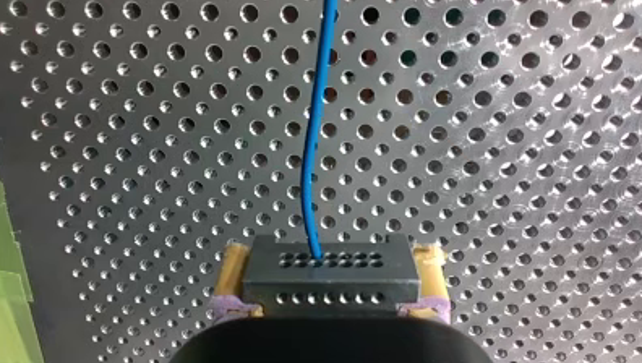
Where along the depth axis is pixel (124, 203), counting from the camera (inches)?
12.0 inches
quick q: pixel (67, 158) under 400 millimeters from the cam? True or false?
true
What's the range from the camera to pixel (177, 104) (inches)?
10.7 inches
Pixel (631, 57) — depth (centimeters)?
24.0 centimeters
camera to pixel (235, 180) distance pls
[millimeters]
290 millimeters
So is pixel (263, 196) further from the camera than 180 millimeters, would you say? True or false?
true
